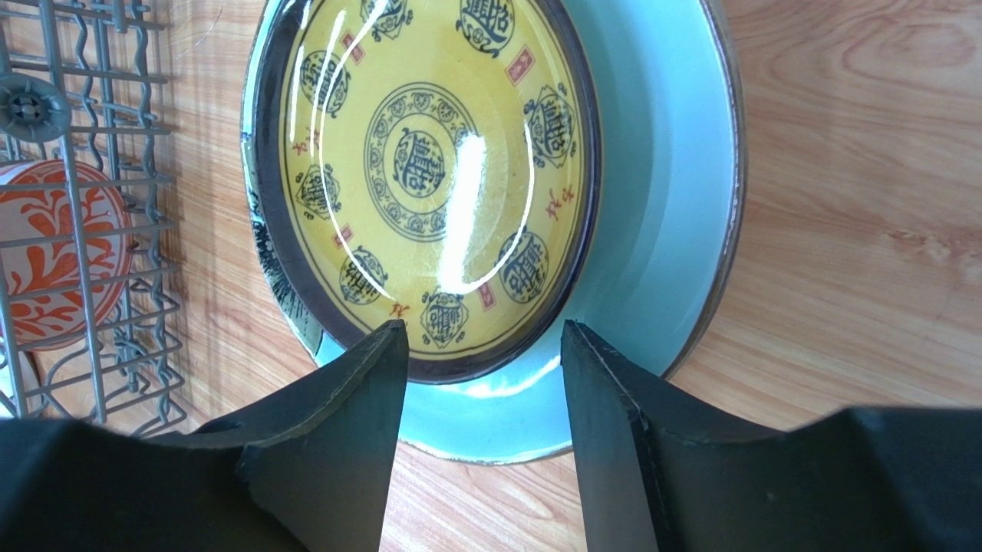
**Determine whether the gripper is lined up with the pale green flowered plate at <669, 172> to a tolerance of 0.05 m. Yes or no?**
no

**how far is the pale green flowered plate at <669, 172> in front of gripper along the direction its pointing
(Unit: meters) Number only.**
0.014

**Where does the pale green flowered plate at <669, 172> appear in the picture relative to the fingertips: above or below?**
above

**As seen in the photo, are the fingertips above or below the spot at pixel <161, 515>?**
above

